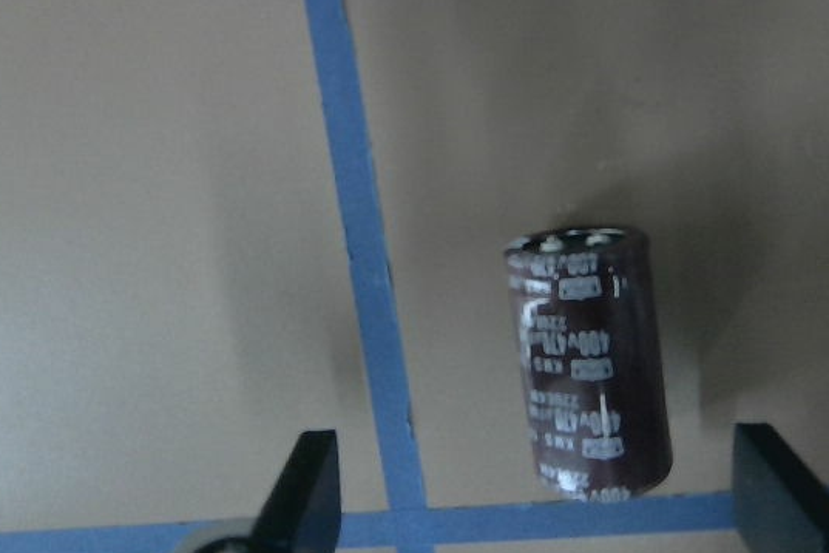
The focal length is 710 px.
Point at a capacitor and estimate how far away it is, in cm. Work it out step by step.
Position in the image: (579, 280)
Endpoints: (574, 229), (604, 499)
Apparent size = √((604 − 574)² + (499 − 229)²) = 272 px
Physical size ≈ 5.5 cm
Depth = focal length × physical size ÷ apparent size = 710 × 5.5 ÷ 272 = 14.4 cm
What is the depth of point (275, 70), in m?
0.165
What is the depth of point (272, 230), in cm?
17.1
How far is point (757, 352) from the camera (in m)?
0.163
